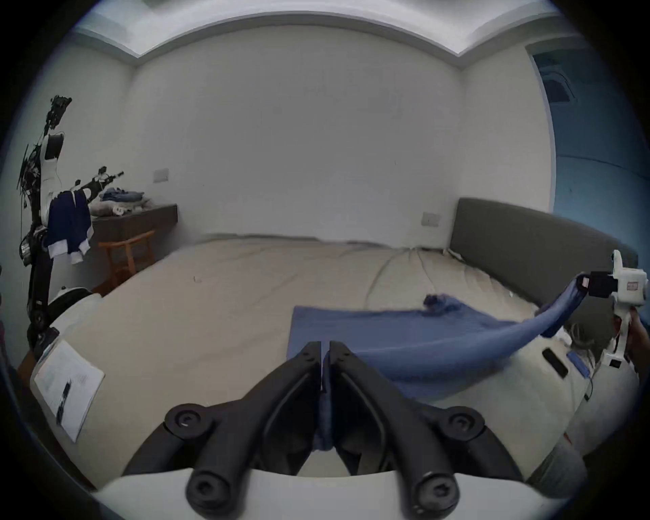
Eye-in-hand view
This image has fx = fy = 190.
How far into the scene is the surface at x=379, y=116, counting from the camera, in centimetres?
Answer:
109.2 centimetres
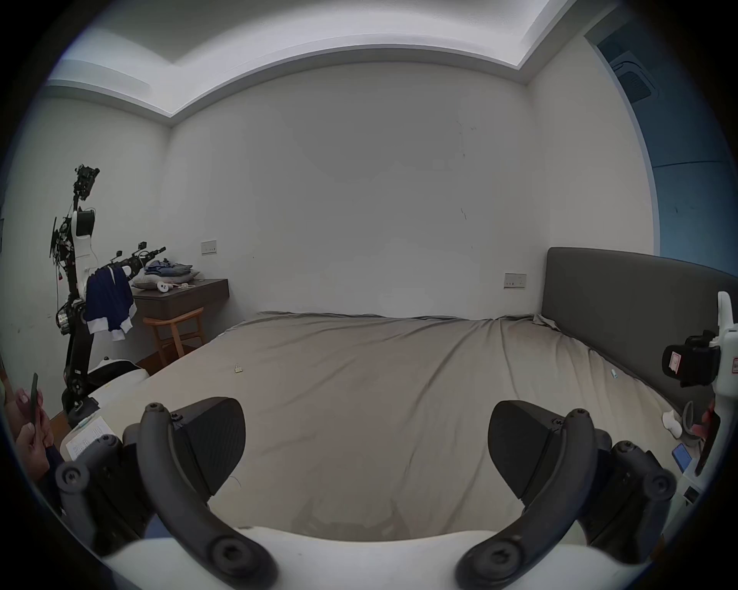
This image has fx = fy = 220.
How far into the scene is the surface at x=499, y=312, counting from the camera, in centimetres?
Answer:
129.6 centimetres
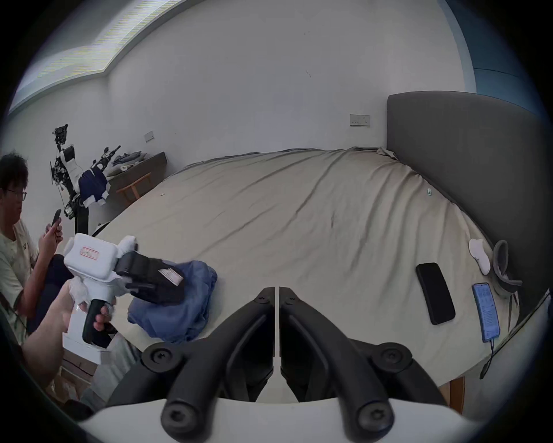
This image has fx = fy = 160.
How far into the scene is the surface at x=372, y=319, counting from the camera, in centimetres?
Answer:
22.5 centimetres
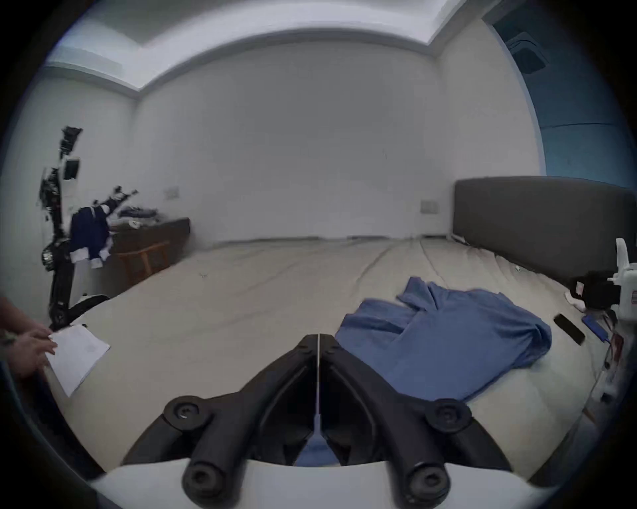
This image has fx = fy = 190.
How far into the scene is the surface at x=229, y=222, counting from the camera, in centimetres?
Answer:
139.0 centimetres
